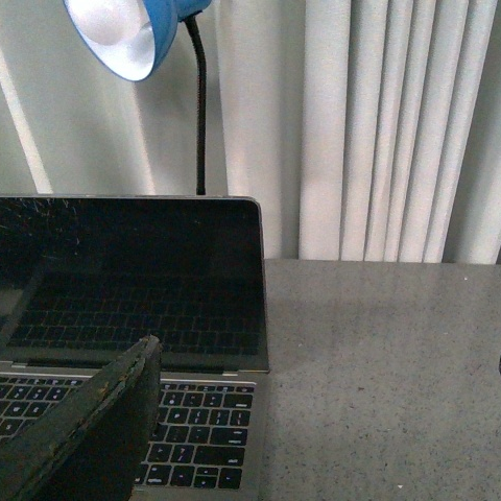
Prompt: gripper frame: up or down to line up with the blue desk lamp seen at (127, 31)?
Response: Shift up.

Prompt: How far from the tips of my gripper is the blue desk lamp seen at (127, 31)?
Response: The gap is 36.7 cm.

